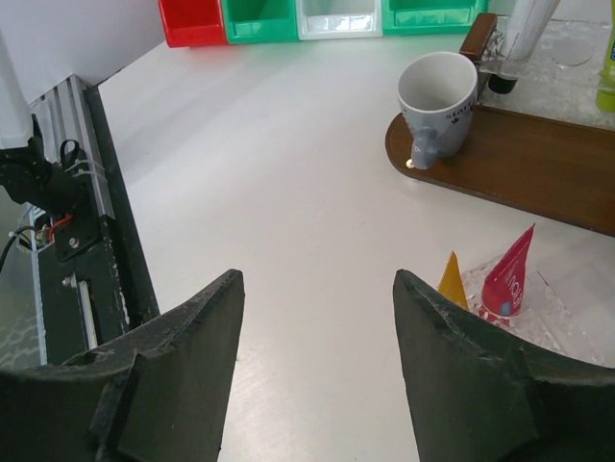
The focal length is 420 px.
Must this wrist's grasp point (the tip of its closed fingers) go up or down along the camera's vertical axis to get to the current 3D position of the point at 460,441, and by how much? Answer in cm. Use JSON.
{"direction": "down", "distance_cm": 2.4}

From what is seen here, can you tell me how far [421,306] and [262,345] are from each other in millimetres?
346

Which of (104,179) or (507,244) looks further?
(104,179)

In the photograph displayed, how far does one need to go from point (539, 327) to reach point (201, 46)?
2.046 feet

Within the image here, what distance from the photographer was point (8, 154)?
50.2cm

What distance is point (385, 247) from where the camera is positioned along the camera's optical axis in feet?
1.403

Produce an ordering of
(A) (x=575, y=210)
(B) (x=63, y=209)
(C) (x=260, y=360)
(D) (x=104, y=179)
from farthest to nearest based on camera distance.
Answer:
(D) (x=104, y=179) > (B) (x=63, y=209) > (C) (x=260, y=360) > (A) (x=575, y=210)

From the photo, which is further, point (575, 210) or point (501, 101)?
point (501, 101)

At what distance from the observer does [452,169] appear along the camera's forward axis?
41.2cm

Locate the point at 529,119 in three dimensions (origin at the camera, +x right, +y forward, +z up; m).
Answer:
(0.224, 0.405, 0.111)

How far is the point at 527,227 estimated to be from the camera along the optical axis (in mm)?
386

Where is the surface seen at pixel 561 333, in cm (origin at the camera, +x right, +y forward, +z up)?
(21.5, 33.9, -8.7)

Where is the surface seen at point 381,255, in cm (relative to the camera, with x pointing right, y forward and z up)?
(7.7, 42.6, -2.5)

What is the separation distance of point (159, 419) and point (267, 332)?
0.371 m

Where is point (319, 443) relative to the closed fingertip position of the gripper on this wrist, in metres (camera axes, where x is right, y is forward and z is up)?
(0.007, 0.222, -0.174)

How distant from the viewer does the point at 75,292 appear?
55.2 centimetres

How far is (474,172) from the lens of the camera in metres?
0.403

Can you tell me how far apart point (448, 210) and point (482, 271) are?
0.241 feet

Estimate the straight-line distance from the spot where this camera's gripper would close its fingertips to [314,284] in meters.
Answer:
0.293

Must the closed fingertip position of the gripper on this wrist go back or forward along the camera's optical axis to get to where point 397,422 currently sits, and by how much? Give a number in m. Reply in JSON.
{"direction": "forward", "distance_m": 0.207}

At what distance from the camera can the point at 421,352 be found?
107mm

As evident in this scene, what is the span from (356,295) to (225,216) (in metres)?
0.203

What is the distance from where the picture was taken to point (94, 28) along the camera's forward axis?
2.466 ft

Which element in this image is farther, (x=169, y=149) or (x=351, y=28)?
(x=169, y=149)

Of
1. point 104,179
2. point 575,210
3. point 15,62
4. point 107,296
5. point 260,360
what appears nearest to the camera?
point 575,210

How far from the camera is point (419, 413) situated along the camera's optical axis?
0.111 m

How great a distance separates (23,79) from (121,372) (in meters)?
0.909
